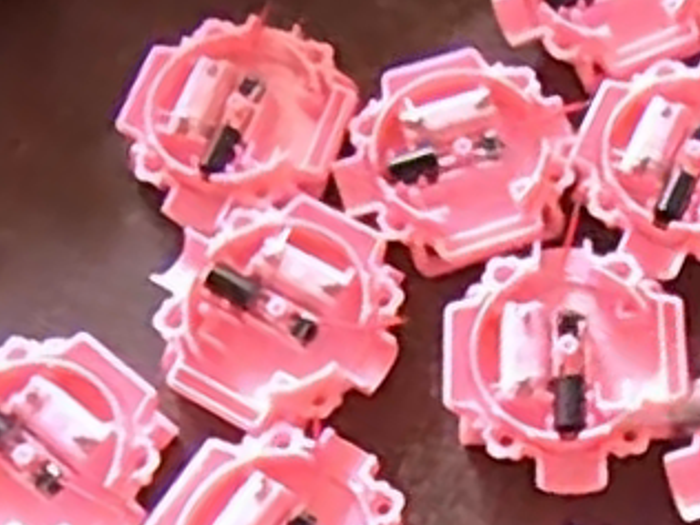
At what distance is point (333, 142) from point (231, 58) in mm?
35

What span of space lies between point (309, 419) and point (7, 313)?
82 millimetres

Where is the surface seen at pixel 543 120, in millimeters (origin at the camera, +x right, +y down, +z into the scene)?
(46, -34, 299)

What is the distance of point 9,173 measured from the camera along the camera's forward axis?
1.097 ft

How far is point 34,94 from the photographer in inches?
13.53

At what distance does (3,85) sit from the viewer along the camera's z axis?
1.135ft

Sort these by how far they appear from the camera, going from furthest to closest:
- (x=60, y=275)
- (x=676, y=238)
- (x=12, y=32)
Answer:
(x=12, y=32) > (x=60, y=275) > (x=676, y=238)

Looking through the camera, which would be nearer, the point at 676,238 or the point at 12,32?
the point at 676,238

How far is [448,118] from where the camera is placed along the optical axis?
0.301 metres

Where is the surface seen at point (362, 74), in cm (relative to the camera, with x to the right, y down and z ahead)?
(0.4, -4.9, 33.3)

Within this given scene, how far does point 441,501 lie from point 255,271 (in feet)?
0.218

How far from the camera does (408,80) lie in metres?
0.308

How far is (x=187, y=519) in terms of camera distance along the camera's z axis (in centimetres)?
27.2

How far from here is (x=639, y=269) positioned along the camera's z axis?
279 millimetres

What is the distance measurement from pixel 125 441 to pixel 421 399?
0.064 m

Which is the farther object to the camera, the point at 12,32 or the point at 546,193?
the point at 12,32

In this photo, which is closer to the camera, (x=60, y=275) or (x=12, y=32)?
(x=60, y=275)

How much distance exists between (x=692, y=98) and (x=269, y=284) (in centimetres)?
10.8

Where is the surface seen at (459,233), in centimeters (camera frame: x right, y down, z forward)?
(2.5, -0.7, 29.0)

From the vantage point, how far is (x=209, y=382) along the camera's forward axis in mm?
286

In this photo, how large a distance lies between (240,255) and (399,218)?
1.44 inches

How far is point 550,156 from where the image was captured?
0.294 metres

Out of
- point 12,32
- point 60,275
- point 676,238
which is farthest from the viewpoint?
point 12,32
